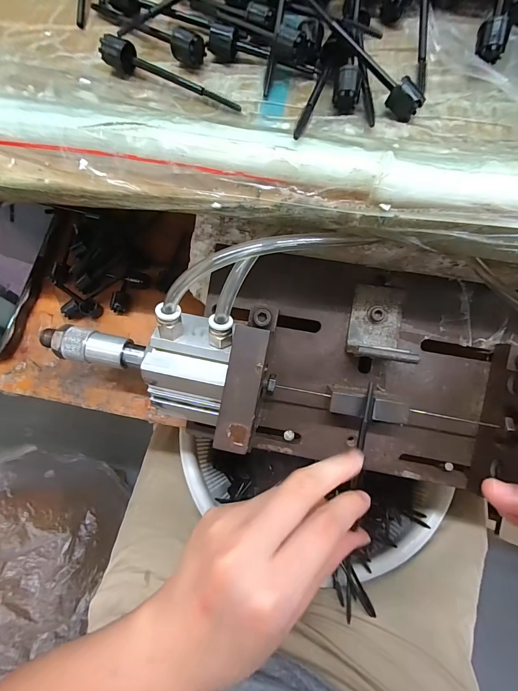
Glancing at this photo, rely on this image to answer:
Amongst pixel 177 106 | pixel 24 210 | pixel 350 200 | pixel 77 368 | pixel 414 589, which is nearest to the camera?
pixel 350 200

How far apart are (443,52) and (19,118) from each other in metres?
0.242

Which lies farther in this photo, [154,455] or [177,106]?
[154,455]

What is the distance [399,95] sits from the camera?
0.579 feet

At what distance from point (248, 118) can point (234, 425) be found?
171 millimetres

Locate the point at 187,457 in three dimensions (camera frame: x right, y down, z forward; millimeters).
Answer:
(-94, 147, 445)

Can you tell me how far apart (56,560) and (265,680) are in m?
0.408

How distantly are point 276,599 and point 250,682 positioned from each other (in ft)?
0.732

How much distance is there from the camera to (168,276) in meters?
0.307

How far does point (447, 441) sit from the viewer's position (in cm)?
24.4

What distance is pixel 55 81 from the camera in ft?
0.647

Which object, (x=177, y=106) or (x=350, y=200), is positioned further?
(x=177, y=106)

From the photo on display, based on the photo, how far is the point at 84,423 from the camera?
97.4cm

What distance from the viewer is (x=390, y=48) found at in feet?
0.665

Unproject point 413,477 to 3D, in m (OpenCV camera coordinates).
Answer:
(0.113, 0.096, 0.248)

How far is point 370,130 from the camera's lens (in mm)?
182

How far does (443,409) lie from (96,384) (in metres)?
0.278

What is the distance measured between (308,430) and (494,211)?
174 millimetres

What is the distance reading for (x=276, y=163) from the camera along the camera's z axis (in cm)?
16.4

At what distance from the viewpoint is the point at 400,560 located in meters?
0.405

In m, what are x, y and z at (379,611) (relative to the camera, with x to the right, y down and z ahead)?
(0.131, 0.290, 0.371)

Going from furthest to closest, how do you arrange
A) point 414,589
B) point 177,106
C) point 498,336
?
point 414,589 > point 498,336 > point 177,106

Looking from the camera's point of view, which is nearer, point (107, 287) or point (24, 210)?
point (107, 287)
